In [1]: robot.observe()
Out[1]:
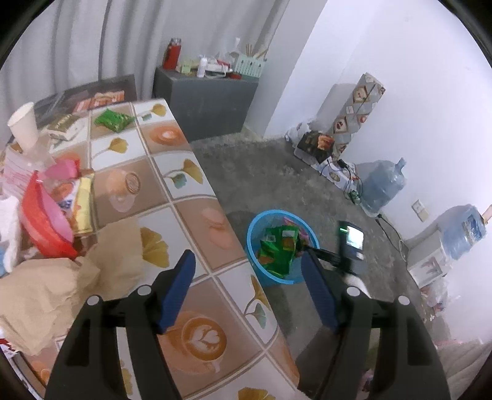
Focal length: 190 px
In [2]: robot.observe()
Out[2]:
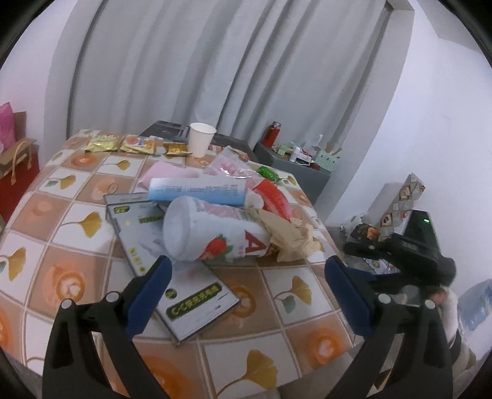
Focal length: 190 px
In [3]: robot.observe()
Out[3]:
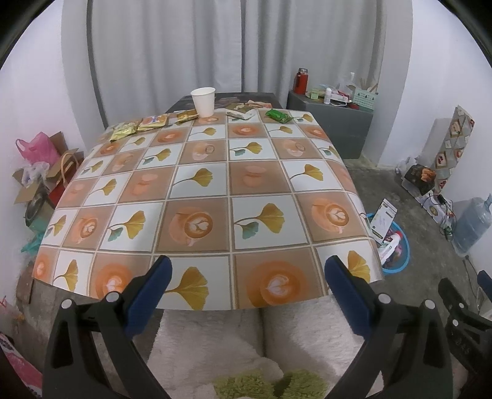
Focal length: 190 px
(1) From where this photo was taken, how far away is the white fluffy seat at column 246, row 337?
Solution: 0.222 m
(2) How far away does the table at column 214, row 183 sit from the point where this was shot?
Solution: 0.307 m
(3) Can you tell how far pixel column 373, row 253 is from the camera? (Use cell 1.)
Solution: 0.968 m
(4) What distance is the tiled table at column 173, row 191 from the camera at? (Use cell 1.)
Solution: 0.219 m
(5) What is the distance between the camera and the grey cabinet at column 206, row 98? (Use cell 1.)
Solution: 0.851 m
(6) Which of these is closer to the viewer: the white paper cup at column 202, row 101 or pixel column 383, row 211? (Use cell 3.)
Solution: the white paper cup at column 202, row 101
